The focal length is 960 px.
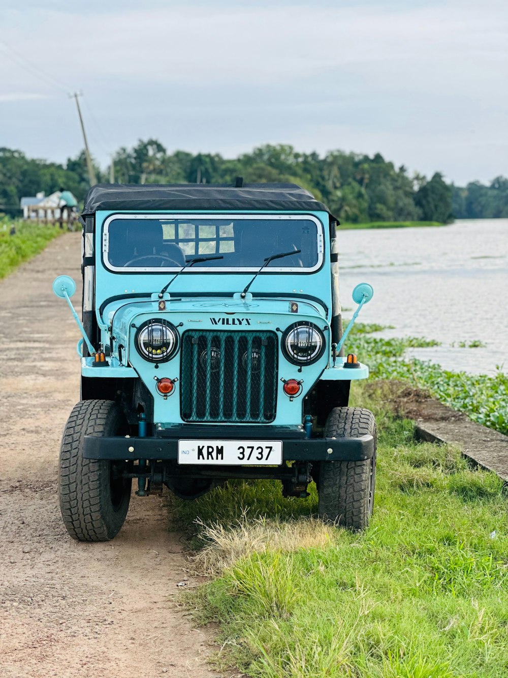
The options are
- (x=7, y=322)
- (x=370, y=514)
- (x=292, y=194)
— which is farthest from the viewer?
(x=7, y=322)

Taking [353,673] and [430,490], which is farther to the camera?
[430,490]

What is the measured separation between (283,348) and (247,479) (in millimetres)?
1826

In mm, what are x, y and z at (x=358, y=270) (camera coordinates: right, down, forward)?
(4740, -3114, 43375)

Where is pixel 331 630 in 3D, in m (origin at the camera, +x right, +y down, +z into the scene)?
(0.33, 1.24, 4.06)

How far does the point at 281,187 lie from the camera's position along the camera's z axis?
7.75 metres

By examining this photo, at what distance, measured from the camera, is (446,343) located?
18.2 metres

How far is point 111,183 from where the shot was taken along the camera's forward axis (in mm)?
8000

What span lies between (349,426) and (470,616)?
1628 mm

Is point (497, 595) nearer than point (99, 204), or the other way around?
point (497, 595)

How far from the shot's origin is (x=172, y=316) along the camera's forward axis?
5.49 m

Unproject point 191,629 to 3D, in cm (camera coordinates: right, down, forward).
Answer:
(-29, 137, 452)

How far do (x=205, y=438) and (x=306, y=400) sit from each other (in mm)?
868

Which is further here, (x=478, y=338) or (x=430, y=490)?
(x=478, y=338)

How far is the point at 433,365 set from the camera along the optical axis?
13914 millimetres

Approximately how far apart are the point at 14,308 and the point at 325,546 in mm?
16107

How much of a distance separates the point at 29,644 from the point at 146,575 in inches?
41.1

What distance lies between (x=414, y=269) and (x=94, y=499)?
131 ft

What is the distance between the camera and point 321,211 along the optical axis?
21.7 feet

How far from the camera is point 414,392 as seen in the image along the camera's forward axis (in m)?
10.4

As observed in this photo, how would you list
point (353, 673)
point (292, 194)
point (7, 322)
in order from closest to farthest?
point (353, 673) < point (292, 194) < point (7, 322)

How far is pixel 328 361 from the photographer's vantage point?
18.8ft

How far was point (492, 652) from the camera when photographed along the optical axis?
4.03m
